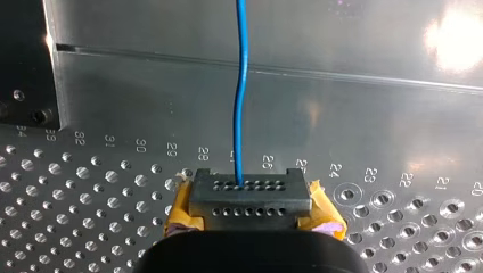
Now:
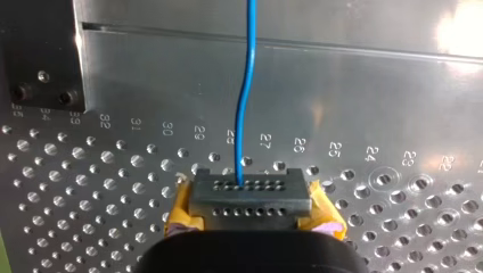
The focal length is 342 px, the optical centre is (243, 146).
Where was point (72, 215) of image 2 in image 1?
[49, 229]
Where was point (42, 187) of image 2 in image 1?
[19, 201]
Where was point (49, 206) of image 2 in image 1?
[26, 220]
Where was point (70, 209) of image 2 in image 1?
[47, 223]
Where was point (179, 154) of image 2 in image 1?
[152, 169]
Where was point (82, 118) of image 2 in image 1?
[57, 135]
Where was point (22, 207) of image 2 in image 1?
[0, 221]
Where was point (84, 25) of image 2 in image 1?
[58, 46]
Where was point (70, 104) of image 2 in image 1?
[44, 122]
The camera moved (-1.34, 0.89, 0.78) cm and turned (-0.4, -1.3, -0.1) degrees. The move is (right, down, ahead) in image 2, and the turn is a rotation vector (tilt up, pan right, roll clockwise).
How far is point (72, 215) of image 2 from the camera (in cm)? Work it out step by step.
Match in image 1: (49, 229)
Lens distortion: small
Without the rotation = (49, 229) rotated by (0.4, 1.3, 0.1) degrees = (59, 225)
Parallax in x = 59 − 72 = -13 px
Pixels from centre = 59 − 243 = -184 px
Depth = (focal length × move right − pixels from centre × move ahead) ÷ parallax = (342 × (-1.34) − (-184) × 0.78) ÷ (-13) = (-458.28 − (-143.52)) ÷ (-13) = -314.76 ÷ (-13) = 24.2 cm
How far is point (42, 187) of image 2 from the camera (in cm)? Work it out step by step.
Match in image 1: (19, 201)
Lens distortion: small
Without the rotation = (19, 201) rotated by (0.4, 1.3, 0.1) degrees = (30, 197)
Parallax in x = 30 − 42 = -12 px
Pixels from centre = 30 − 243 = -213 px
Depth = (focal length × move right − pixels from centre × move ahead) ÷ parallax = (342 × (-1.34) − (-213) × 0.78) ÷ (-12) = (-458.28 − (-166.14)) ÷ (-12) = -292.14 ÷ (-12) = 24.3 cm
